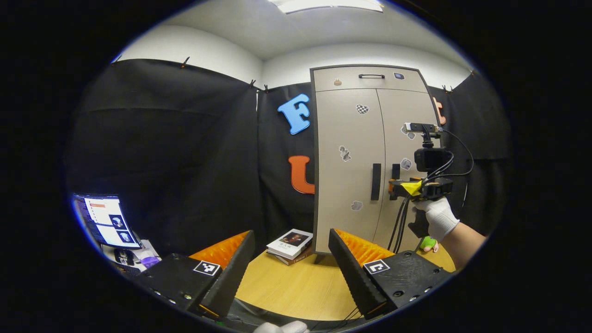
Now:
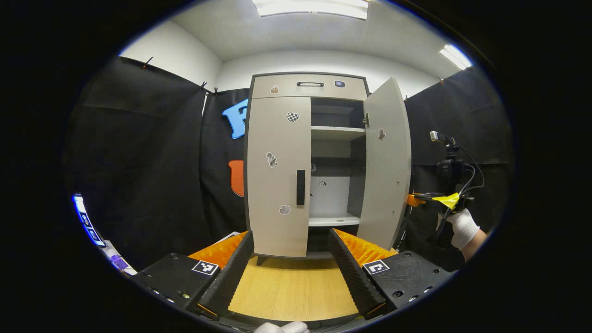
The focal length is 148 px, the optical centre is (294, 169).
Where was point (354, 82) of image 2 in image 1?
[410, 74]
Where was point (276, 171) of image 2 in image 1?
[349, 166]
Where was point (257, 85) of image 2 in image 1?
[318, 78]
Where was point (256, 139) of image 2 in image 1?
[327, 133]
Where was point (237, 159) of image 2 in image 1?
[297, 155]
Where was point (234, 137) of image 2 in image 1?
[292, 132]
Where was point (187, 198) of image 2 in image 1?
[245, 194]
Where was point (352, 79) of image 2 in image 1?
[408, 71]
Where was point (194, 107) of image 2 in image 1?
[246, 105]
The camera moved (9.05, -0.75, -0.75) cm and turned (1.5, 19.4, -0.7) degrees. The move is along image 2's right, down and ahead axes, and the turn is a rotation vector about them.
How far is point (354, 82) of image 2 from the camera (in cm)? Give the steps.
In image 1: (410, 74)
Lens distortion: too large to triangulate
Estimated depth: about 53.0 cm
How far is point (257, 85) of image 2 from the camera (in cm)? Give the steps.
In image 1: (318, 78)
Lens distortion: too large to triangulate
Estimated depth: about 54.8 cm
